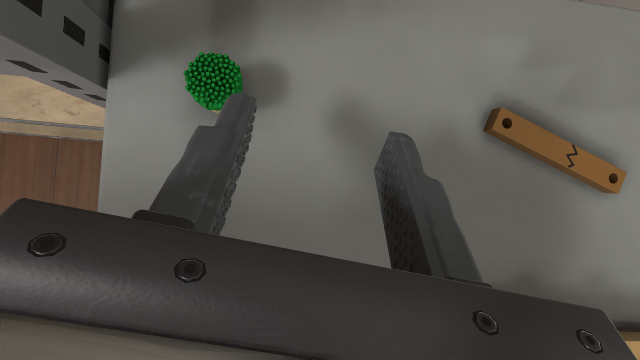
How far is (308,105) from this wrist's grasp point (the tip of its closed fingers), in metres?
0.089

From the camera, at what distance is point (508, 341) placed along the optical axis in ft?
0.208

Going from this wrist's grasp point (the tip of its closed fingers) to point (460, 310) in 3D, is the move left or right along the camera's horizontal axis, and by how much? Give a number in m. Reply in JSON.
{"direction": "right", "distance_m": 0.025}

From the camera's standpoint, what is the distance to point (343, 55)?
0.780ft

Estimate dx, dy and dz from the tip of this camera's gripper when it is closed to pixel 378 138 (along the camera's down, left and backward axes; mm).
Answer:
(-9, -38, -90)

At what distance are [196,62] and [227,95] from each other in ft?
0.070

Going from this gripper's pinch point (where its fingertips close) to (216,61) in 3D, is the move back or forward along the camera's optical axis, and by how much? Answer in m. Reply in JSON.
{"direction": "forward", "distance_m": 0.033}

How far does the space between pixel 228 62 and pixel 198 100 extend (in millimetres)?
24

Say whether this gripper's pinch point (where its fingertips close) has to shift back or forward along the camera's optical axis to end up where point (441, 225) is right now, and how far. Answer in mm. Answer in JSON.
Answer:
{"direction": "back", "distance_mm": 46}

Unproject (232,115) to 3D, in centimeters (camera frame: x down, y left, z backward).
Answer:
(-2.1, 2.9, -12.5)

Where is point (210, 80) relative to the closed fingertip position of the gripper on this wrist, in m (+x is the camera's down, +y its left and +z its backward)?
(-0.031, 0.053, -0.033)

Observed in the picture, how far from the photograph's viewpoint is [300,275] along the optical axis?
0.063 m

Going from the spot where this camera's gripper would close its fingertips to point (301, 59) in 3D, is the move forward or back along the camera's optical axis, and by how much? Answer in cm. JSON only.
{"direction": "forward", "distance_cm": 8.3}

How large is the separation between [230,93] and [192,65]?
0.88 inches

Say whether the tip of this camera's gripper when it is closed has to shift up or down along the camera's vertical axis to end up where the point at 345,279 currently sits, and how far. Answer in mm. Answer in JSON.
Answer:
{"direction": "down", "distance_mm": 35}

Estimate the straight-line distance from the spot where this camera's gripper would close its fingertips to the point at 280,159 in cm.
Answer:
8.5

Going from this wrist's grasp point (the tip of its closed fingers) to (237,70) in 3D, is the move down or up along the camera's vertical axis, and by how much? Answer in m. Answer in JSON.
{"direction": "up", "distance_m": 0.037}

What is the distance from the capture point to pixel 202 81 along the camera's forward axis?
186mm

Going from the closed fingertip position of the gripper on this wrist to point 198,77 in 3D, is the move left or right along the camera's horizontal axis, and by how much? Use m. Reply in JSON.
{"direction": "left", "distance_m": 0.059}

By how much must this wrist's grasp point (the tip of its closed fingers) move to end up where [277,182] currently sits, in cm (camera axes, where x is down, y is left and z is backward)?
(1.9, 2.6, -8.2)
